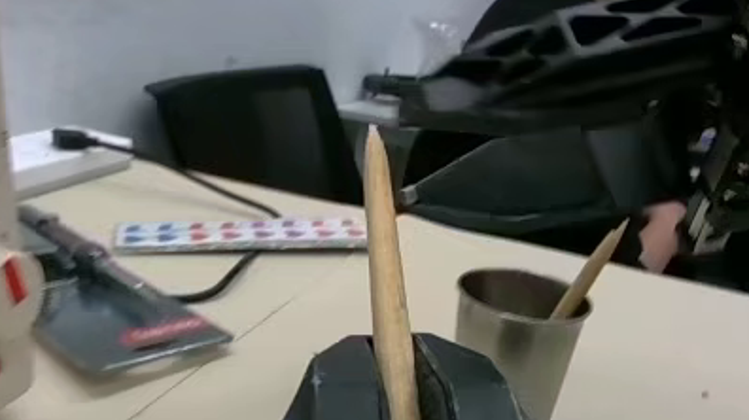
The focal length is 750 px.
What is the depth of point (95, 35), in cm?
84.1
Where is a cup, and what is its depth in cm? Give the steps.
Position in the image: (521, 345)
Opposite edges: (456, 321), (570, 362)
Apparent span = √((570 - 456)² + (362 - 321)²) = 121 px
True span ≈ 6.1 cm
Depth = focal length × true span / apparent span = 750 × 6.1 / 121 = 37.8 cm
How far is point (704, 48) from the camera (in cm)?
16.5
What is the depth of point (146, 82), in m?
0.901
